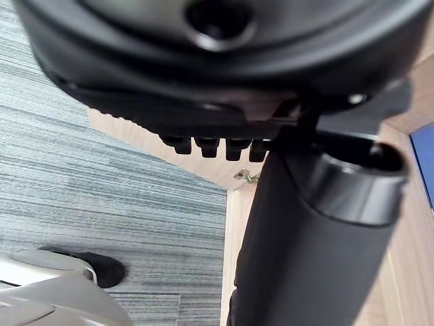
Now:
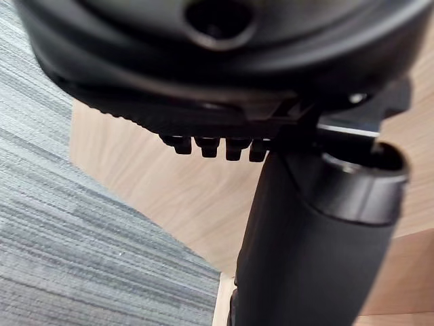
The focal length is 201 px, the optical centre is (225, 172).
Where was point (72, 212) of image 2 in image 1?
[108, 164]
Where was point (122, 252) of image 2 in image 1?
[151, 186]
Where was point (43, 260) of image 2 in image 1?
[101, 197]
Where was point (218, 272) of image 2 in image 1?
[225, 190]
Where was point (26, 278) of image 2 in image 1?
[94, 209]
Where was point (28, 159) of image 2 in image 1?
[64, 133]
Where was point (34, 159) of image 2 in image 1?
[68, 132]
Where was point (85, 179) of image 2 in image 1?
[108, 139]
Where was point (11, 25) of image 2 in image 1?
[4, 23]
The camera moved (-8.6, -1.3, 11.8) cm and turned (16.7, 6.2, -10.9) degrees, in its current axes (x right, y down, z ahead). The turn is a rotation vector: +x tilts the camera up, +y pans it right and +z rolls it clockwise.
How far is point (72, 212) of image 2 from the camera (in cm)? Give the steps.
In image 1: (108, 164)
Lens distortion: small
Without the rotation = (108, 164) rotated by (-16.7, -6.2, 10.9) degrees = (73, 198)
Disparity in y = 198 - 212 = -14 px
Pixels from centre = 198 - 172 = 26 px
Depth = (focal length · move down - pixels from centre · move ahead) / disparity = (201 · (-1.3) - 26 · 11.8) / (-14) = (-261.3 - 306.8) / (-14) = -568.1 / (-14) = 40.6 cm
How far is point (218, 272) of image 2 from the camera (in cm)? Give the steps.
In image 1: (225, 190)
Lens distortion: small
Without the rotation = (225, 190) rotated by (-16.7, -6.2, 10.9) degrees = (193, 250)
Disparity in x = 193 - 218 = -25 px
Pixels from centre = 193 - 225 = -32 px
Depth = (focal length · move right - pixels from centre · move ahead) / disparity = (201 · (-8.6) - (-32) · 11.8) / (-25) = (-1728.6 - (-377.6)) / (-25) = -1351 / (-25) = 54.0 cm
